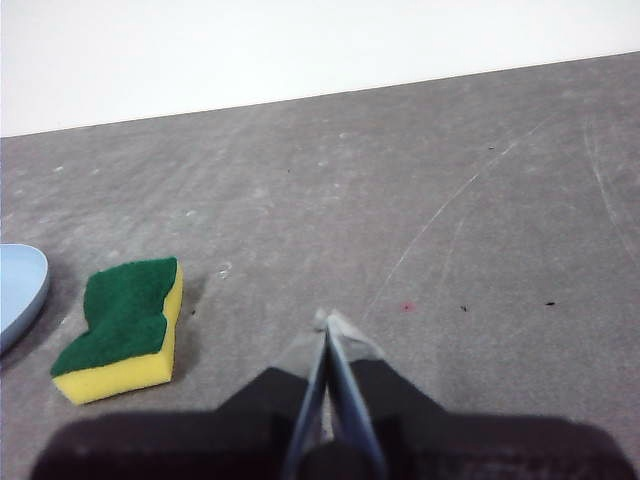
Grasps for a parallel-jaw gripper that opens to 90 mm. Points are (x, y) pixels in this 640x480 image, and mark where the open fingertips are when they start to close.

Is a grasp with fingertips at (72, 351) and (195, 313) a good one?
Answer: Yes

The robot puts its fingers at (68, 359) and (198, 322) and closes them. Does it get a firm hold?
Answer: Yes

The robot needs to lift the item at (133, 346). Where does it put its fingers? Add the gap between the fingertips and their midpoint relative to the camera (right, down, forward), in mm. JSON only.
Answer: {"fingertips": [[80, 320], [194, 305]], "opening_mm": 89, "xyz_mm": [-142, 55, 336]}

